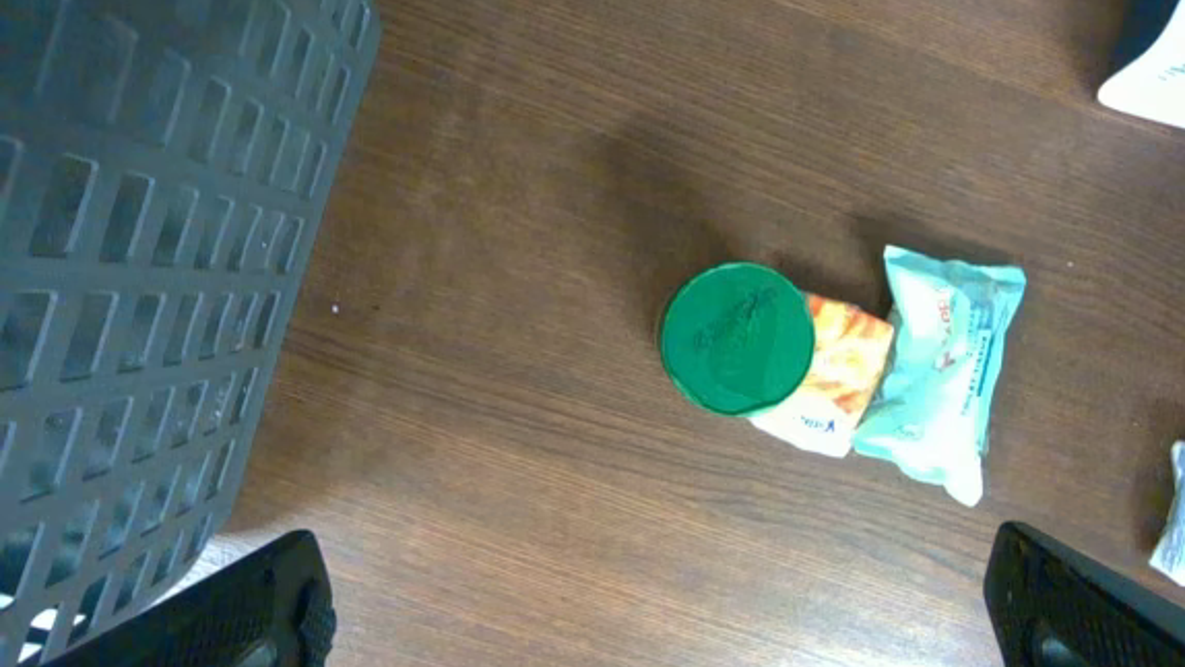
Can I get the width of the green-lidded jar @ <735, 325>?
A gripper closing on the green-lidded jar @ <735, 325> needs an opening of about 65 millimetres.
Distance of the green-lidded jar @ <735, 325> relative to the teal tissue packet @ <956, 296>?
The real-world distance between the teal tissue packet @ <956, 296> and the green-lidded jar @ <735, 325> is approximately 131 millimetres.
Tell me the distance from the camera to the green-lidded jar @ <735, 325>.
The z-distance from the camera to the green-lidded jar @ <735, 325> is 285 millimetres.
